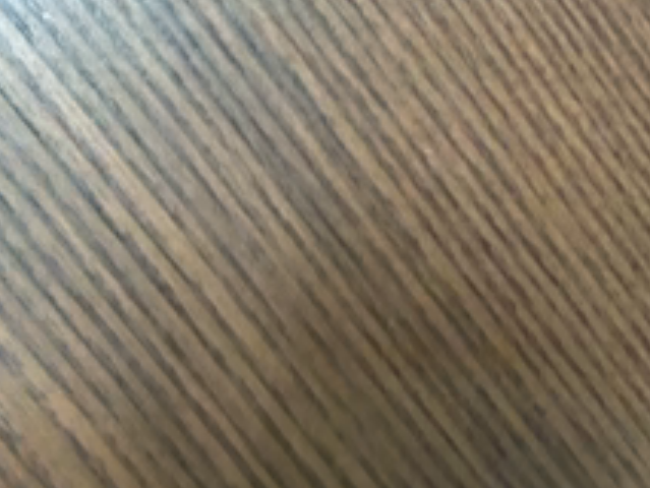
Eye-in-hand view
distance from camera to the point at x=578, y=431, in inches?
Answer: roughly 5.0 in
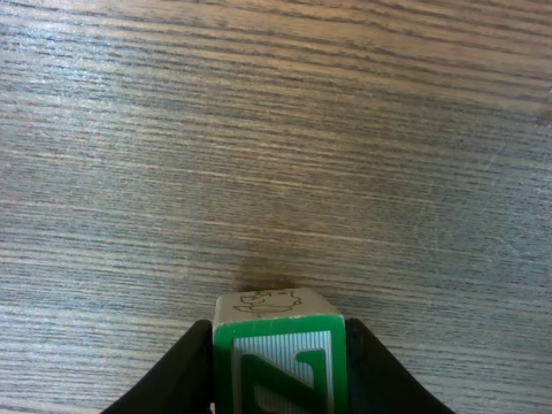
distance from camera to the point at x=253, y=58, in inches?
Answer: roughly 4.2 in
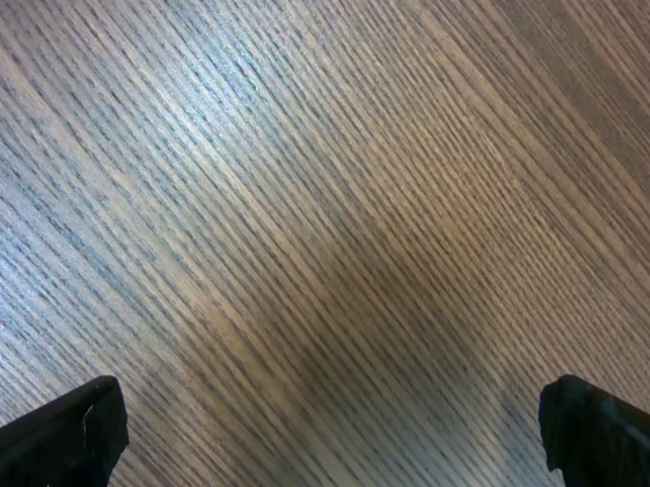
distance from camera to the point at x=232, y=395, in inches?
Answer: roughly 4.8 in
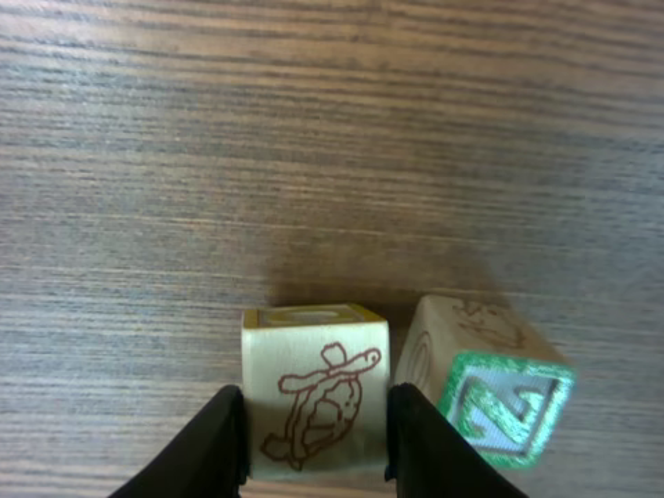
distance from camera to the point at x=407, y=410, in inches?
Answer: roughly 3.2 in
